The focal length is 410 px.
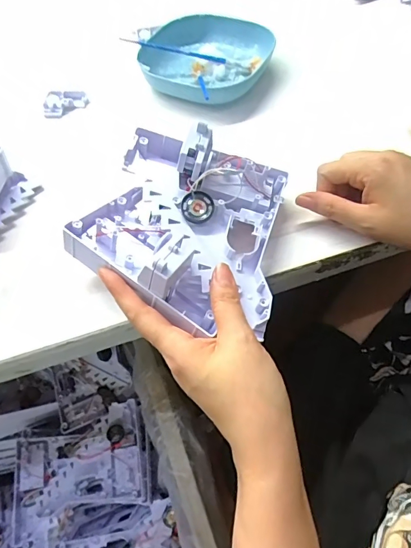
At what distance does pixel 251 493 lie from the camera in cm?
23.8

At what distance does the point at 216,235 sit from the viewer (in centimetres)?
32.3

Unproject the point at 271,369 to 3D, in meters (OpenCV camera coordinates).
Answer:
(0.041, 0.059, 0.256)

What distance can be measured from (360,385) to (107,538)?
0.400 meters

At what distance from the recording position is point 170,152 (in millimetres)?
358

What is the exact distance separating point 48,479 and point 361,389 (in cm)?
44.5

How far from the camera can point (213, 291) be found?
11.22 inches

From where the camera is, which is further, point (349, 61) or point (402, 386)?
point (349, 61)

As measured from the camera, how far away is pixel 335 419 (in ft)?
1.555

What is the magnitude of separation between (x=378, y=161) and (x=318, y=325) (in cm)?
25.4

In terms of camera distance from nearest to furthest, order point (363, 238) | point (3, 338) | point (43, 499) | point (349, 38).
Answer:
point (3, 338) → point (363, 238) → point (43, 499) → point (349, 38)

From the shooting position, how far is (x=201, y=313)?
0.307m

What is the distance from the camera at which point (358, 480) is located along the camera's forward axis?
335 mm

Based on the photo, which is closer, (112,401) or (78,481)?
(78,481)

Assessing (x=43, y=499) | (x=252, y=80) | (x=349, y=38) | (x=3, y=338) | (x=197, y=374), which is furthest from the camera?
(x=349, y=38)

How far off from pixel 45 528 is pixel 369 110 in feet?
2.737

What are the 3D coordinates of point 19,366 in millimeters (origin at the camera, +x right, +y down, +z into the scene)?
(-142, 70, 311)

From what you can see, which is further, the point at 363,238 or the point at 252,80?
the point at 252,80

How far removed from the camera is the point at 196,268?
0.304 meters

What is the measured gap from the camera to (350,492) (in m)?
0.333

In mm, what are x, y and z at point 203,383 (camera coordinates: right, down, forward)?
(-1, 67, 255)

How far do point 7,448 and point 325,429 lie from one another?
527mm

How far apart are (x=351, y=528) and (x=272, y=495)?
0.408 feet
